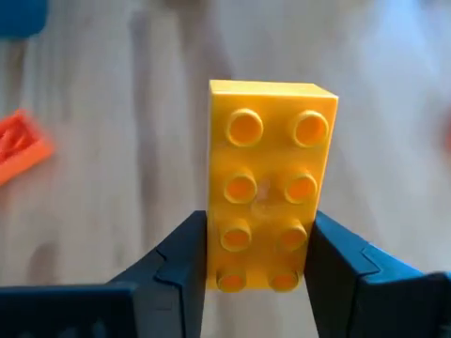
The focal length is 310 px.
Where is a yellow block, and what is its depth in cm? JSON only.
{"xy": [273, 117], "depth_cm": 7.4}
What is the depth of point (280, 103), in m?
0.073
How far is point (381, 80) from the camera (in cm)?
29.7
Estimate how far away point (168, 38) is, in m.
0.284
